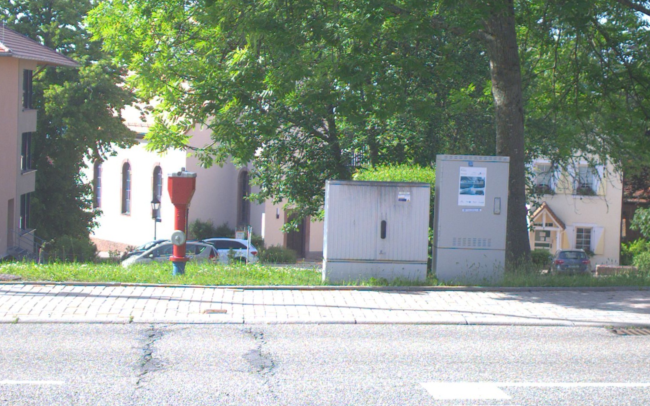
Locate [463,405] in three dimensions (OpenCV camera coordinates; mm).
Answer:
(866, 1259, 9320)

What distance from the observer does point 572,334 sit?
43.5ft

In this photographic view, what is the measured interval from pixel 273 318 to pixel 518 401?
14.4ft

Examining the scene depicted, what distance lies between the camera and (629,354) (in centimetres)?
1193

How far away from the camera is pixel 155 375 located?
1040 centimetres

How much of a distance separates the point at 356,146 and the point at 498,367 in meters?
16.9

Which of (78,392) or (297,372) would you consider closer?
(78,392)

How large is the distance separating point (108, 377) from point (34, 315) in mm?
3570

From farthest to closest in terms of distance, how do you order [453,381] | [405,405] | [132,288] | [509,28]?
[509,28], [132,288], [453,381], [405,405]

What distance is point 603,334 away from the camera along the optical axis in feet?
43.6

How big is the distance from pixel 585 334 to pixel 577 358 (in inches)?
65.4

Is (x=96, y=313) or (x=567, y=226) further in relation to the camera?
(x=567, y=226)

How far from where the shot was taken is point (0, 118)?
6254 centimetres

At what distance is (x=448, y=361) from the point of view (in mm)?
11379

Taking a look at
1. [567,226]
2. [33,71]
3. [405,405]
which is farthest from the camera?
[567,226]

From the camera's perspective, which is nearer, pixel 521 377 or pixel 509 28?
pixel 521 377

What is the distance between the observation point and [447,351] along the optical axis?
38.9ft

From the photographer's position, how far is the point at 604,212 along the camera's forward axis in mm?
79944

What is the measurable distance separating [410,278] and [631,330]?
317cm

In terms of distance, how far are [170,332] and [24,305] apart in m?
2.03

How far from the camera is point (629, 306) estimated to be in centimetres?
1482

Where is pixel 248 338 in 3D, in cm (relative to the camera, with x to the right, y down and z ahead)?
(-64, 112, 1246)

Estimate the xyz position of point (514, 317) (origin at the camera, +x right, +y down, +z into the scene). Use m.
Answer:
(1.75, 1.06, 13.89)
